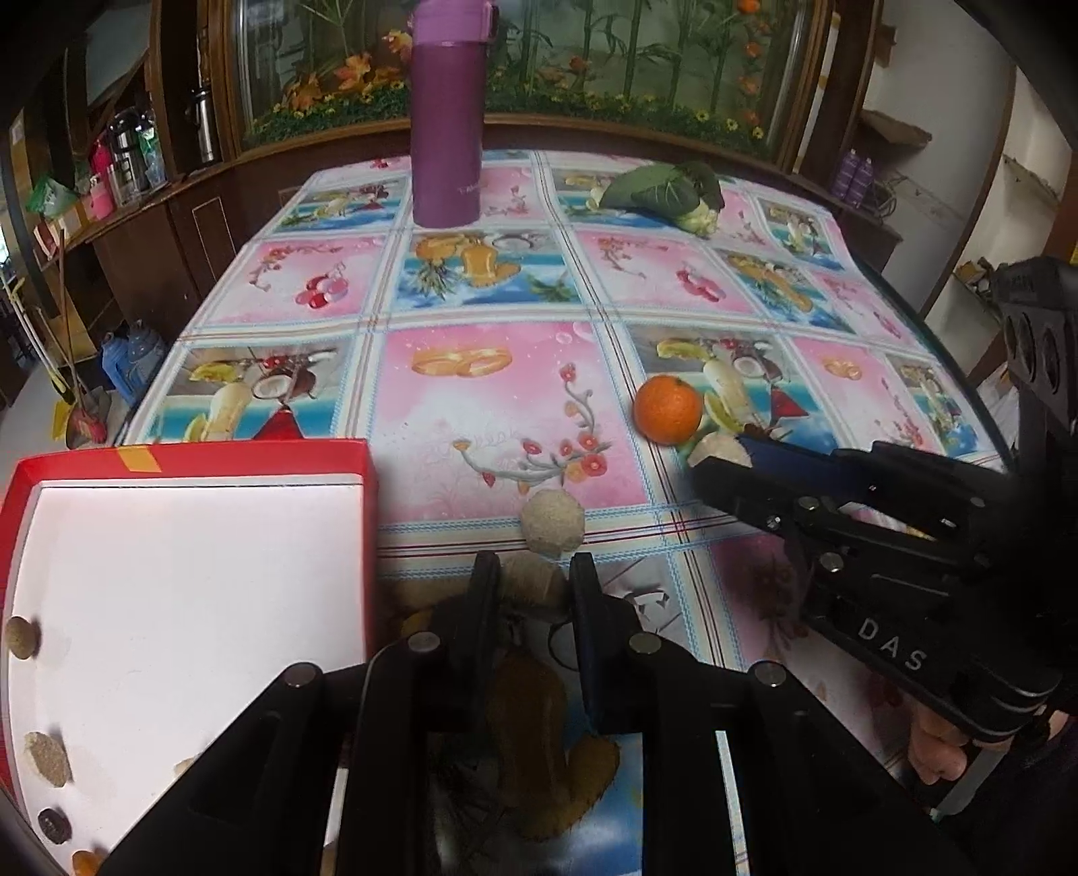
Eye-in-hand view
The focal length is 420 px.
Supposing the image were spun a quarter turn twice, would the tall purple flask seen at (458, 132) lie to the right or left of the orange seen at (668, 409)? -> Right
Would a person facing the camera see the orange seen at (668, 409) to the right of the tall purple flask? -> No
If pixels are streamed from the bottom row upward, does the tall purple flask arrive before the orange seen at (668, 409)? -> No
